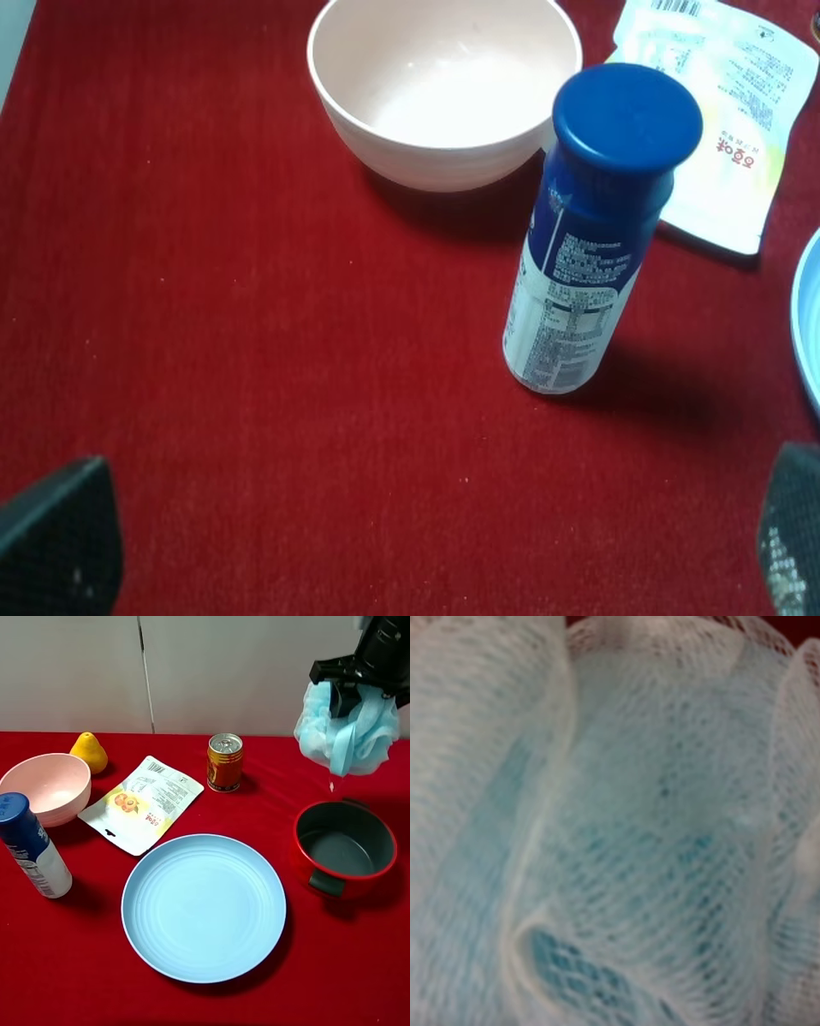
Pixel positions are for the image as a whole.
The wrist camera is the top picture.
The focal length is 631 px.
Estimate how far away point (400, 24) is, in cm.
43.9
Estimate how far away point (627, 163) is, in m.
0.215
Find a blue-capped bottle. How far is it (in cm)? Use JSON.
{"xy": [597, 243], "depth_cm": 24.6}
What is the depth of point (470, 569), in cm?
30.3
